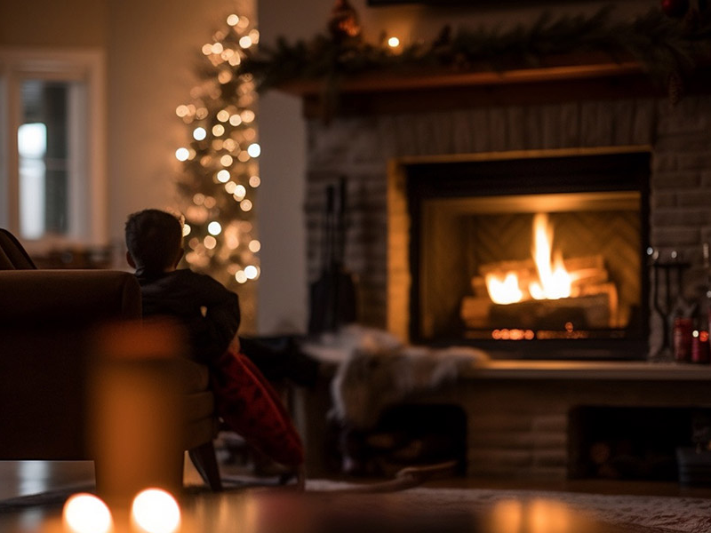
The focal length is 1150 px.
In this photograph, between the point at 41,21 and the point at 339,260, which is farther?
the point at 41,21

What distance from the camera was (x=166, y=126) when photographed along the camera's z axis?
25.0 ft

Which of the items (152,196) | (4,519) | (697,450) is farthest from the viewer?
(152,196)

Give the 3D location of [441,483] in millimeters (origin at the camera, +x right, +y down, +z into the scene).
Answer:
(282, 715, 3794)

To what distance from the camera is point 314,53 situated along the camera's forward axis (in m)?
4.26

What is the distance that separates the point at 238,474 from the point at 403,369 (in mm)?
694

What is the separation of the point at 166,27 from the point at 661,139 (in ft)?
14.6

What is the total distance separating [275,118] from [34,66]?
3.48 metres

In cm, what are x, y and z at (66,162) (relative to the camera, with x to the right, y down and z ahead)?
(-192, -69, 770)

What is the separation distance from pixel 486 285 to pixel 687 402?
1.00 m

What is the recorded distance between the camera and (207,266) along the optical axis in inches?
282

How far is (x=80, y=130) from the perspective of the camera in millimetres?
7707

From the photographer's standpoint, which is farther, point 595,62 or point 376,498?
point 595,62

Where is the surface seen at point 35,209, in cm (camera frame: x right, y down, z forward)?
(-210, -38, 760)

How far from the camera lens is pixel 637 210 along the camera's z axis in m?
4.34

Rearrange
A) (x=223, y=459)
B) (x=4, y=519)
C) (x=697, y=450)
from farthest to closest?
(x=223, y=459), (x=697, y=450), (x=4, y=519)

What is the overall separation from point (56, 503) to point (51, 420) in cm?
40

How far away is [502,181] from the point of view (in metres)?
4.39

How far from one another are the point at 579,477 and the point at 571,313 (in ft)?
2.20

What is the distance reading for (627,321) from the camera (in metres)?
4.30

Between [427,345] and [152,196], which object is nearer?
[427,345]

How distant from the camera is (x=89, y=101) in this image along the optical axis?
302 inches

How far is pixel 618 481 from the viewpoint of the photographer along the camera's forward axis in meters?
3.87
